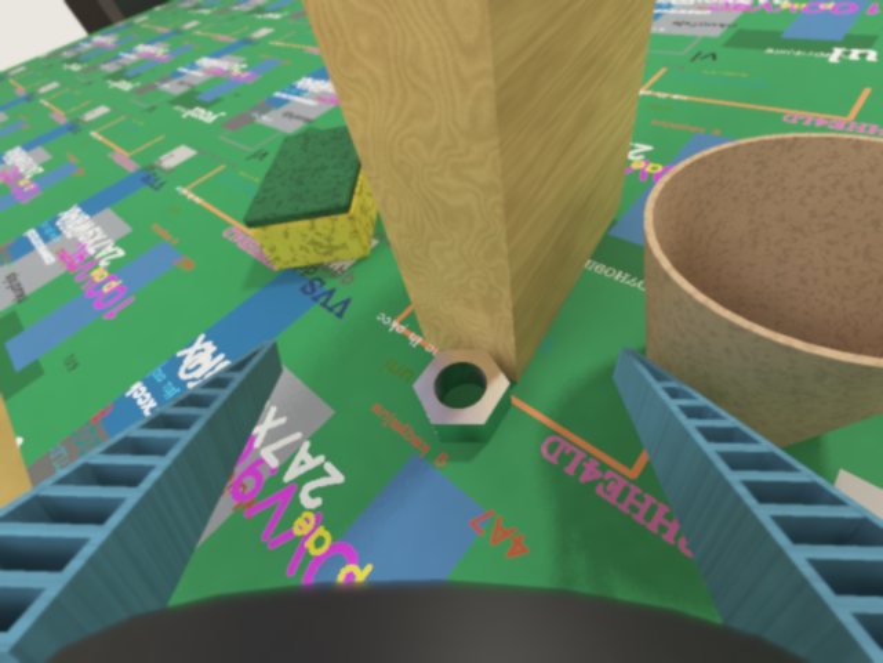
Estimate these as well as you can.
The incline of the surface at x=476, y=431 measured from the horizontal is 90°.
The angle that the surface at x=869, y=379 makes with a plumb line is 10°.
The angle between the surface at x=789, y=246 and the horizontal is 79°.
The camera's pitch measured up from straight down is 40°.
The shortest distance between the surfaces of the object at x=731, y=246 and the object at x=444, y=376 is 2 inches.
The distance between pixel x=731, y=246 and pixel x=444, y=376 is 4 inches.
